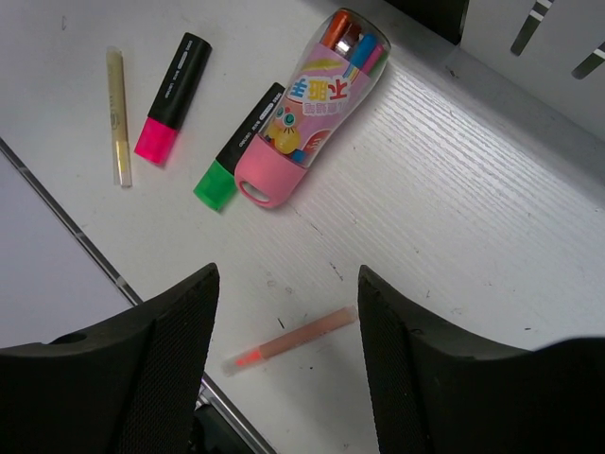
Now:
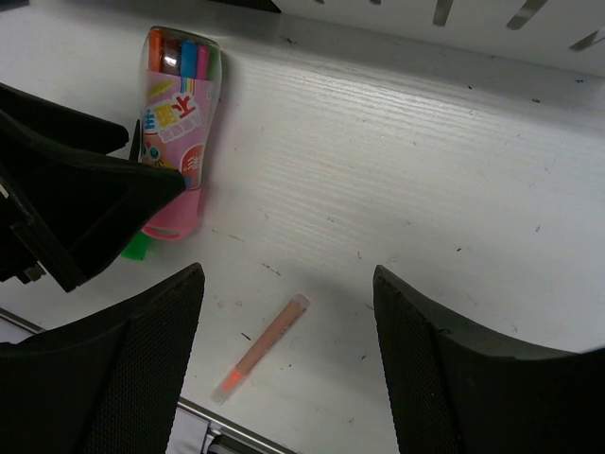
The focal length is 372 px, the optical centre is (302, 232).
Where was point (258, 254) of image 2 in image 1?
[330, 253]
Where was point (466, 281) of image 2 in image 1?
hidden
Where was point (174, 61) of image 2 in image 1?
[346, 47]
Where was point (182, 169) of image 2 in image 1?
[306, 146]
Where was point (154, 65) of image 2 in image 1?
[328, 42]
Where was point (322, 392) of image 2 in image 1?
[330, 407]
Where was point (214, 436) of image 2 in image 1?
[201, 403]
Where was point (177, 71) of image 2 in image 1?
[346, 56]
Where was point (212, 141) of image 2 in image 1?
[335, 131]
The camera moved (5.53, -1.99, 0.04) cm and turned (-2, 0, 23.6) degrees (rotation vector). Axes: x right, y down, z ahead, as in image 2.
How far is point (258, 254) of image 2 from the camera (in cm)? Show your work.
Match in image 1: (330, 253)
Lens distortion: small
With the camera's turn undone = (330, 253) rotated by (2, 0, -23.6) degrees = (333, 227)
Shift in x = 333 − 258 = 75 px
Pixels from centre = 333 − 302 = 31 px
Depth = (focal length × move right − pixels from centre × move ahead) ÷ shift = (372 × 5.53 − 31 × 0.04) ÷ 75 = (2057.16 − 1.24) ÷ 75 = 2055.92 ÷ 75 = 27.4 cm
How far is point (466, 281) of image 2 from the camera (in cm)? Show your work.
Match in image 1: hidden, so can't triangulate
Depth ≈ 23.8 cm
